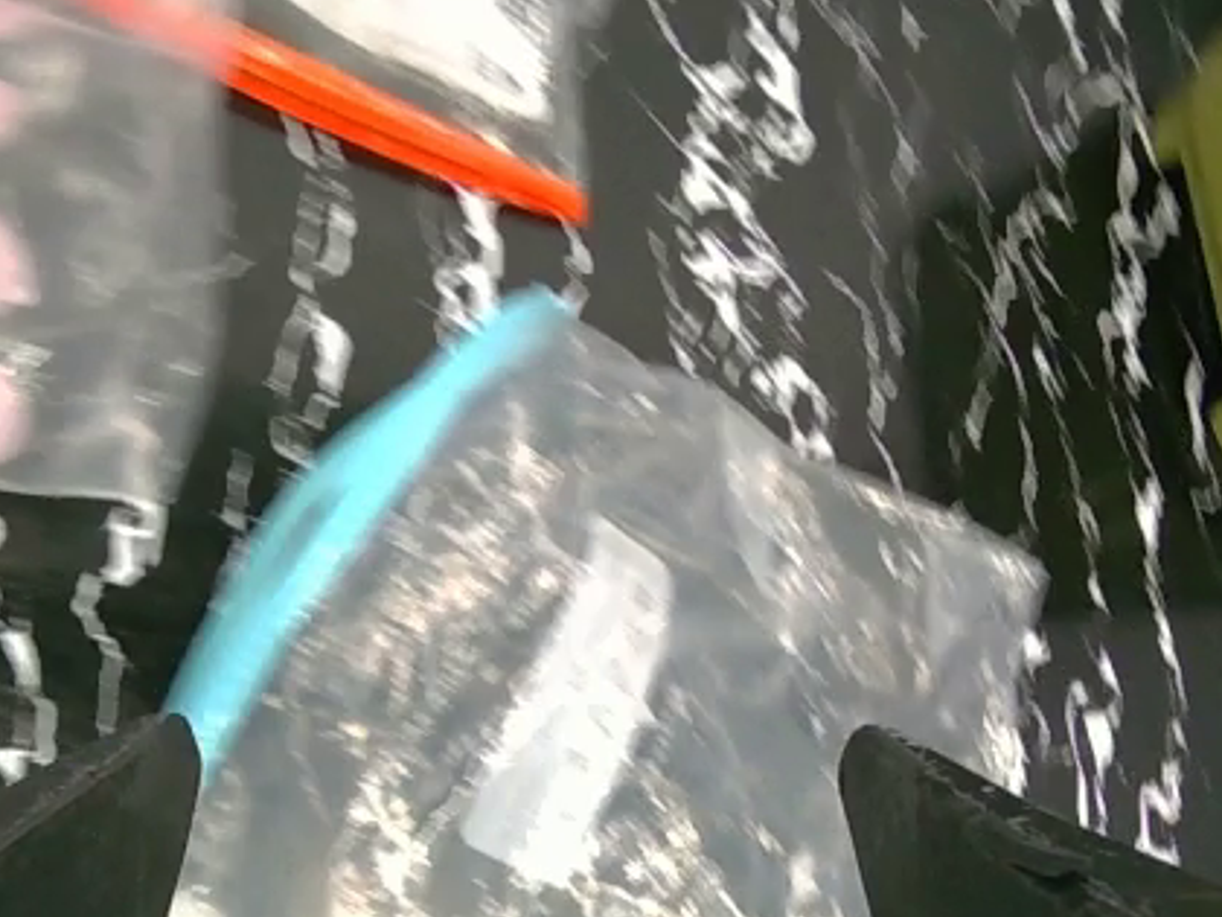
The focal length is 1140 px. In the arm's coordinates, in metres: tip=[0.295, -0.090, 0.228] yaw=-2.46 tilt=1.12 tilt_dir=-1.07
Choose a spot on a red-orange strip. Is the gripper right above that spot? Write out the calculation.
Red-orange strip: at (260, 68)
Going straight down, the gripper lands at: (271, 819)
Gap right in the picture ≈ -0.023 m
Gap up in the picture ≈ 0.248 m
Picture right, in the arm's axes = (cos(yaw), sin(yaw)) = (cos(-2.46), sin(-2.46)) = (-0.777, -0.630)
Picture up, in the arm's axes = (-sin(yaw), cos(yaw)) = (0.630, -0.777)
Move = gap right × picture right + gap up × picture up = -0.023 × (-0.777, -0.630) + 0.248 × (0.630, -0.777) = (0.174, -0.178) m
New position = tip + move = (0.295, -0.090) + (0.174, -0.178) = (0.469, -0.268) m
Distance to move = √(0.174² + (-0.178)²) = 0.249 m
Lined up (within 0.02 m)? 0.249 ≥ 0.02, so no
